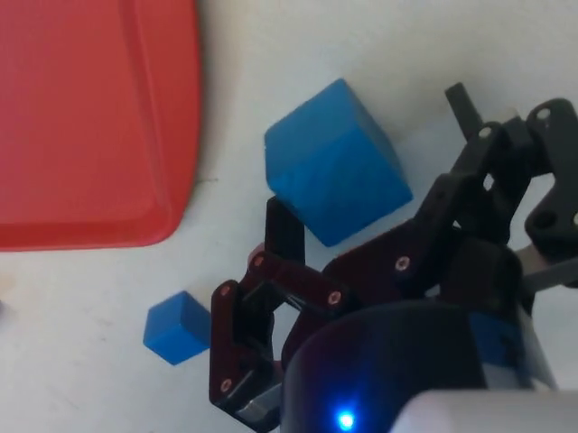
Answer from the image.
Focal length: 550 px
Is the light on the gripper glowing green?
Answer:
No, the light on the gripper is glowing blue.
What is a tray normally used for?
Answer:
Holding or carrying things
Tell me how far into the scene the large blue block located at (336, 161) sits, measured from the camera. Use inches. Roughly is fine.
Answer:
9 inches
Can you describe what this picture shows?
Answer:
A black robot gripper is over a pale surface with two blue blocks of different sizes and part of a red tray.
Give me the range from the camera to the surface at (29, 211). Use inches. Roughly is fine.
Answer:
12 inches
Is the surface at (24, 349) or the surface at (536, 66) the nearer one?
Answer:
the surface at (536, 66)
Looking at this photo, is the surface at (76, 233) farther from the camera than the surface at (219, 413)? Return a boolean.
Answer:
false
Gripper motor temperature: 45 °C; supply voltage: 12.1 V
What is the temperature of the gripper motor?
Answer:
45 °C
